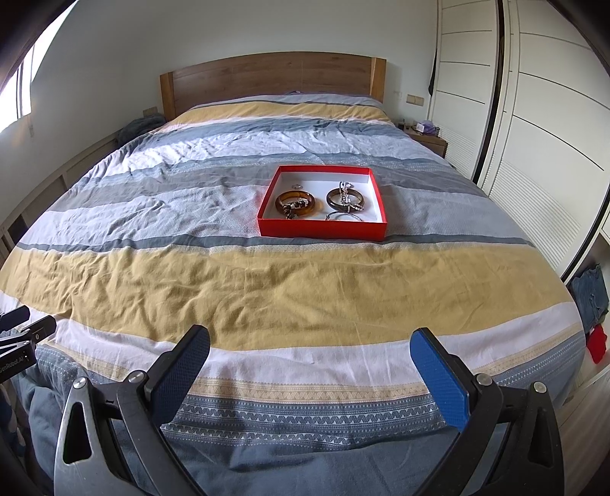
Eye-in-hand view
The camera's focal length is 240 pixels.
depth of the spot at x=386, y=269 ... 326 mm
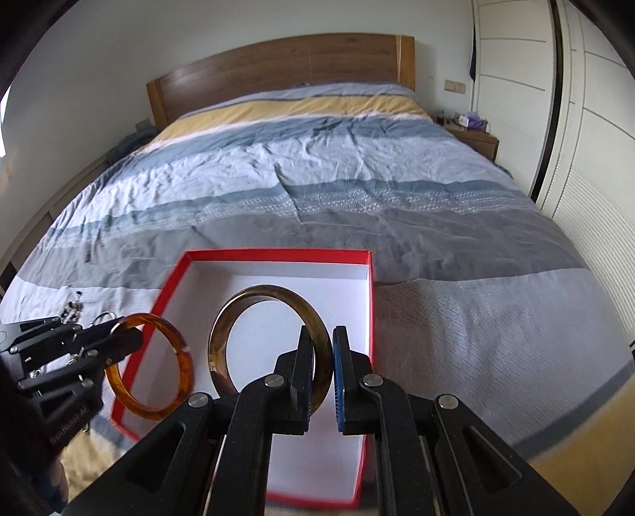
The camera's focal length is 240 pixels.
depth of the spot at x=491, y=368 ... 168 mm
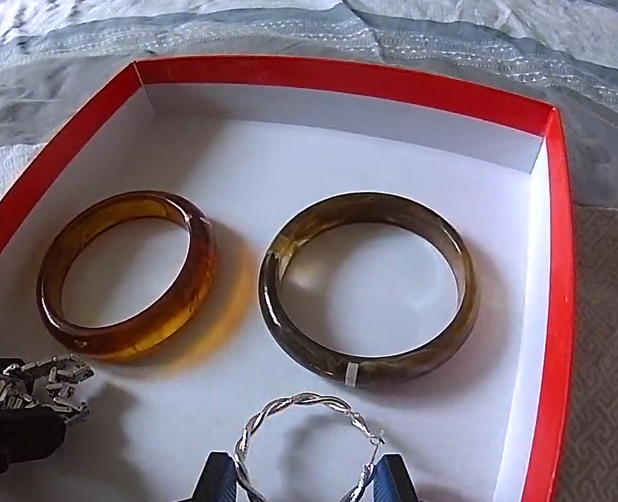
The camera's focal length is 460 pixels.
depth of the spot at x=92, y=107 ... 201 mm
